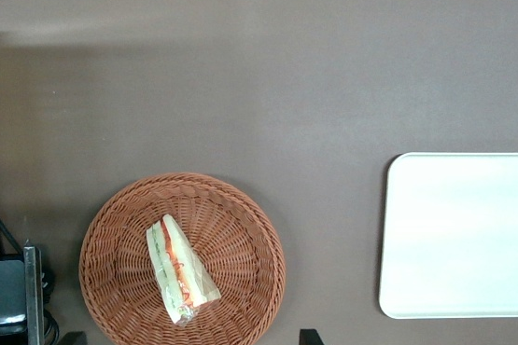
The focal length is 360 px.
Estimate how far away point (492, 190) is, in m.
0.556
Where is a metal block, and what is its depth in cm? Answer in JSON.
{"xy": [5, 294], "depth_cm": 49.4}
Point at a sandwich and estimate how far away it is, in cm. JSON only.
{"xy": [179, 269], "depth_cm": 47.0}
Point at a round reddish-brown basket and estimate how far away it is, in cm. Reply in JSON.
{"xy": [116, 303], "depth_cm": 55.0}
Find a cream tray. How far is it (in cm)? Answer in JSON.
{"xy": [463, 233], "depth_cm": 56.7}
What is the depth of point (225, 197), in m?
0.493
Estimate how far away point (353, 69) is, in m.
0.523
